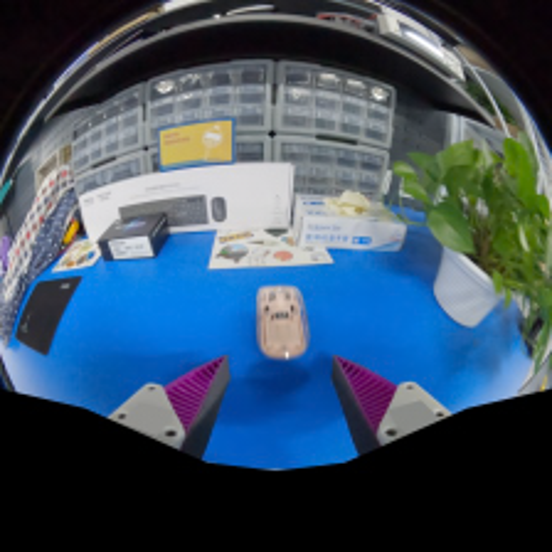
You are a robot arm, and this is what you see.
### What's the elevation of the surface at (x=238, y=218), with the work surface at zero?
It's 2.9 centimetres up.

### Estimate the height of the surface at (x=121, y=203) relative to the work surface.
Its height is 9.3 centimetres.

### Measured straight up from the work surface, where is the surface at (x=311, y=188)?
Its height is 7.5 centimetres.

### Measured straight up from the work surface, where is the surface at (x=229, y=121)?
Its height is 23.0 centimetres.

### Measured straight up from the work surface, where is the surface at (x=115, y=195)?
Its height is 11.7 centimetres.

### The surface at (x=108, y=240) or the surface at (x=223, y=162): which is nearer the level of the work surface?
It's the surface at (x=108, y=240).

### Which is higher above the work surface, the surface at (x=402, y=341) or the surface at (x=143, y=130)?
It's the surface at (x=143, y=130).

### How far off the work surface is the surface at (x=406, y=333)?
It's 0.0 centimetres up.

